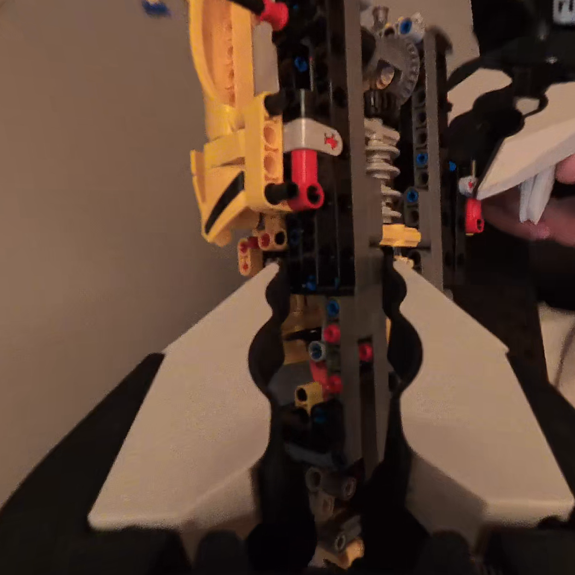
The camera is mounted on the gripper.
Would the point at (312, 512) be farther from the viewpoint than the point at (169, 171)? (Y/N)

N.

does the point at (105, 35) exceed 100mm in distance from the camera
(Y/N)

Y.

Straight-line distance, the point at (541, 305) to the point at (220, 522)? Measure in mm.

498

